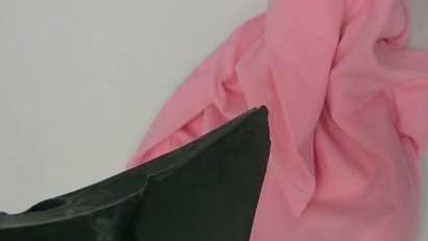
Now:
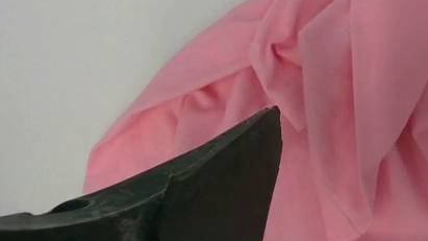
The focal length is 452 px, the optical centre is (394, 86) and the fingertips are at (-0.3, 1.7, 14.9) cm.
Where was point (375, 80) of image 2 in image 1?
[290, 85]
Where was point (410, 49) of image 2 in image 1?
[310, 59]
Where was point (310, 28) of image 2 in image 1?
[243, 63]
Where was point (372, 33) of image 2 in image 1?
[282, 57]
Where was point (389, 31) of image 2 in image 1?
[293, 51]
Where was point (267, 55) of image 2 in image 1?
[219, 90]
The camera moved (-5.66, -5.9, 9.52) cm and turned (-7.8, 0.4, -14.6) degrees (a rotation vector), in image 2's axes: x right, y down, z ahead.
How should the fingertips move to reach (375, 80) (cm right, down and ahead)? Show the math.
Match in image 1: (290, 85)
Lens distortion: small
With the camera's turn undone = (290, 85) rotated by (7.8, -0.4, 14.6) degrees = (297, -3)
Disparity in y = -3 - 80 = -83 px
Pixels from centre = -3 - 86 = -89 px
Depth = (focal length × move down - pixels from centre × move ahead) / disparity = (452 × (-5.9) - (-89) × 9.52) / (-83) = (-2666.8 - (-847.28)) / (-83) = -1819.52 / (-83) = 21.9 cm
Right of the camera = (x - centre x) × depth / focal length = (375 - 394) × 21.9 / 452 = -0.9 cm
Down from the camera = (y - centre y) × depth / focal length = (80 - 86) × 21.9 / 452 = -0.3 cm
Offset = (right, down, depth) - fingertips = (-0.9, -0.3, 21.9) - (-0.3, 1.7, 14.9) = (-0.6, -2.0, 7.0) cm
If I closed now, would that point be between the fingertips? no
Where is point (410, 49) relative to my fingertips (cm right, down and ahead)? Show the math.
Match in image 1: (310, 59)
Lens distortion: small
With the camera's turn undone = (310, 59) rotated by (7.8, -0.4, 14.6) degrees = (323, -24)
Disparity in x = 323 - 410 = -87 px
Pixels from centre = 323 - 394 = -71 px
Depth = (focal length × move right - pixels from centre × move ahead) / disparity = (452 × (-5.66) - (-71) × 9.52) / (-87) = (-2558.32 - (-675.92)) / (-87) = -1882.4 / (-87) = 21.6 cm
Right of the camera = (x - centre x) × depth / focal length = (410 - 394) × 21.6 / 452 = 0.8 cm
Down from the camera = (y - centre y) × depth / focal length = (49 - 86) × 21.6 / 452 = -1.8 cm
Offset = (right, down, depth) - fingertips = (0.8, -1.8, 21.6) - (-0.3, 1.7, 14.9) = (1.1, -3.5, 6.7) cm
If I closed now, would that point be between the fingertips? no
